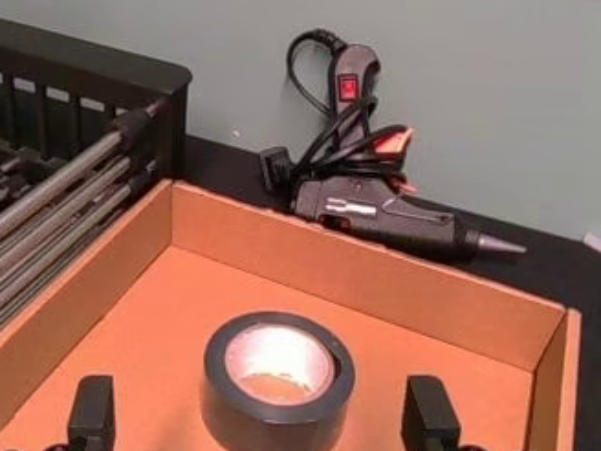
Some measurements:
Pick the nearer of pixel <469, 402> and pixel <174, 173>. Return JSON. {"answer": "pixel <469, 402>"}
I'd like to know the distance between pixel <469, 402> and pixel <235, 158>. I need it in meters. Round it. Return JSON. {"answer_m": 0.22}
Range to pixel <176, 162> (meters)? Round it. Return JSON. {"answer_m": 0.37}
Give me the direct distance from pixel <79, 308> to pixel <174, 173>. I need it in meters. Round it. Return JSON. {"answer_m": 0.09}
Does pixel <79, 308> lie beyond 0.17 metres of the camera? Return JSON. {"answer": true}
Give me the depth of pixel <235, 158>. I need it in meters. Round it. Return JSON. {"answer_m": 0.47}
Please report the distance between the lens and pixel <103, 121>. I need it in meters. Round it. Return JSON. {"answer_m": 0.37}
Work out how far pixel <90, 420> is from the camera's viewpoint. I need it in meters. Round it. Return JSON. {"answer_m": 0.17}
